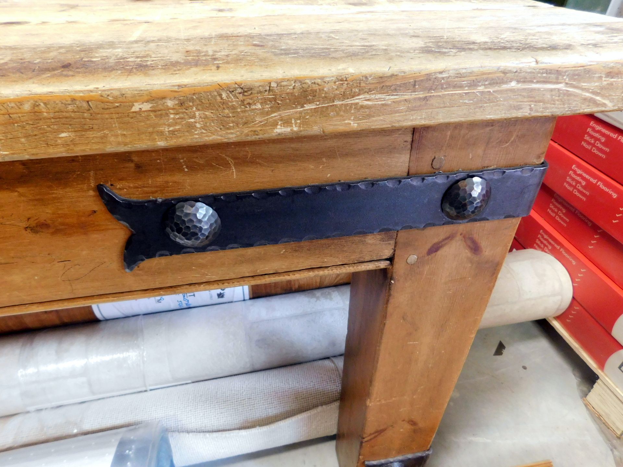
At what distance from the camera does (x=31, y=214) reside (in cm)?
32

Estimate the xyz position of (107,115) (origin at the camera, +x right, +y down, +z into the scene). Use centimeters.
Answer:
(-14, -8, 26)

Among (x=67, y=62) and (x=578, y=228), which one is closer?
(x=67, y=62)

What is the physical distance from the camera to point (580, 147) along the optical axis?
103cm

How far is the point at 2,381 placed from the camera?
0.84 metres

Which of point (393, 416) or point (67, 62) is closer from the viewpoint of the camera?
point (67, 62)

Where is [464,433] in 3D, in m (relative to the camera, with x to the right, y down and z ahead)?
(0.38, 0.50, 0.98)

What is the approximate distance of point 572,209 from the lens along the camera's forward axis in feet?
3.66

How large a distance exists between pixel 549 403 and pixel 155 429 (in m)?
0.97

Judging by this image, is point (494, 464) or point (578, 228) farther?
point (578, 228)

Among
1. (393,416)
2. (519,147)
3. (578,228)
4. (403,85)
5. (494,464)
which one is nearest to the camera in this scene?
(403,85)

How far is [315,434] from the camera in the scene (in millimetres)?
902

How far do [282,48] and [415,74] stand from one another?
12cm

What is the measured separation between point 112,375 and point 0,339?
0.30 meters

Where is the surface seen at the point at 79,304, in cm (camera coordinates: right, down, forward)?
(-22, 7, 38)

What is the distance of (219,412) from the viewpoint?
2.76ft

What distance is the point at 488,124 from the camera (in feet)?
1.14

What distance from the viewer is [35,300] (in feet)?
1.21

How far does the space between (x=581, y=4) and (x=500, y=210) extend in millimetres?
1105

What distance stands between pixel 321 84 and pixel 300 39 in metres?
0.10

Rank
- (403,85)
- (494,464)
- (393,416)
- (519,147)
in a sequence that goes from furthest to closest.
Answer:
(494,464) → (393,416) → (519,147) → (403,85)

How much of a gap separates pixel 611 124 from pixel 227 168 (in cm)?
100

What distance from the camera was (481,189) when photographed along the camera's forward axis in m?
0.37
